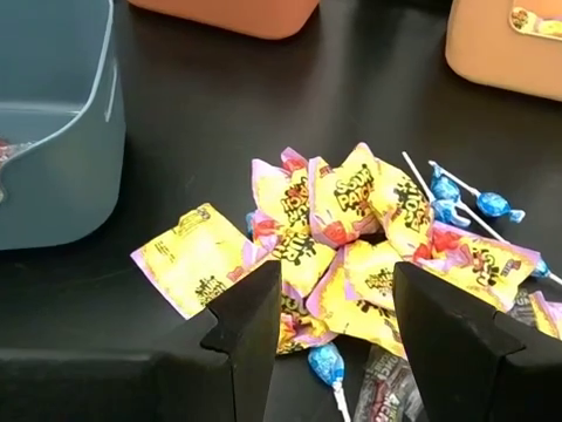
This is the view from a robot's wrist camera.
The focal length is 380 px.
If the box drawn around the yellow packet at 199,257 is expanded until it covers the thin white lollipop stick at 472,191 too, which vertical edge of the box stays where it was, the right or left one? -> Left
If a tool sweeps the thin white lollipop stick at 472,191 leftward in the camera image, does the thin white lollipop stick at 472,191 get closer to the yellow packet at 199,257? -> Yes
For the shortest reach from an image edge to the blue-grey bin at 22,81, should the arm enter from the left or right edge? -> Left
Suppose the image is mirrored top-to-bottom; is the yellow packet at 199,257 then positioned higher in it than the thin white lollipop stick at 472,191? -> Yes
